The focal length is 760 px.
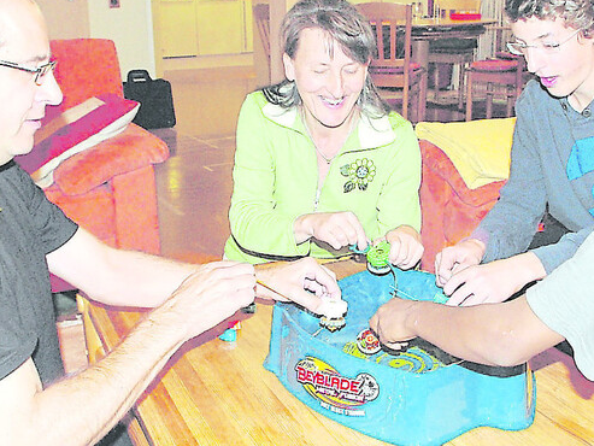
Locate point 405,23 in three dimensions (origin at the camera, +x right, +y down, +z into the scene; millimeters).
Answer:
(915, -1683, 6402)

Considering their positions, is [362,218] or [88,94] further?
[88,94]

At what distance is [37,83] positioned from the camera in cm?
134

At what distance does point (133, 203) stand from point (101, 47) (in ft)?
3.59

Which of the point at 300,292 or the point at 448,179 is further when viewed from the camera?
the point at 448,179

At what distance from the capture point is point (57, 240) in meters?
1.66

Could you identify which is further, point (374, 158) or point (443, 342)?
point (374, 158)

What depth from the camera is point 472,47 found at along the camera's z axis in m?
7.74

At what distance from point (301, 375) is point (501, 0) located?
9236mm

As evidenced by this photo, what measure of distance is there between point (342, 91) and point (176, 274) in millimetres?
631

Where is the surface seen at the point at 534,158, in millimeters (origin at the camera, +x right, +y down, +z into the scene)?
(648, -176, 2045)

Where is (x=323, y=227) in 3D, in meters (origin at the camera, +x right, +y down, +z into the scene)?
(0.06, 0.01, 1.85)

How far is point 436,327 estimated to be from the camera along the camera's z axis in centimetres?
125

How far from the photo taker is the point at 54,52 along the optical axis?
385 cm

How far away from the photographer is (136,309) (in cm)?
187

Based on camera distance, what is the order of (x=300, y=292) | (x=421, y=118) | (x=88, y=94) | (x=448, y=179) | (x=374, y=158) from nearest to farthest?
(x=300, y=292), (x=374, y=158), (x=448, y=179), (x=88, y=94), (x=421, y=118)

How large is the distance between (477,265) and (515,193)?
1.75ft

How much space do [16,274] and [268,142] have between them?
0.90m

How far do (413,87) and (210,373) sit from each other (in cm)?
597

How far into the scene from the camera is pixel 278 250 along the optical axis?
6.50 feet

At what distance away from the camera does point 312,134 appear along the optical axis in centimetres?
211

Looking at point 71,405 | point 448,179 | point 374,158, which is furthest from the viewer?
point 448,179

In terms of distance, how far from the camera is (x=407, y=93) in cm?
655
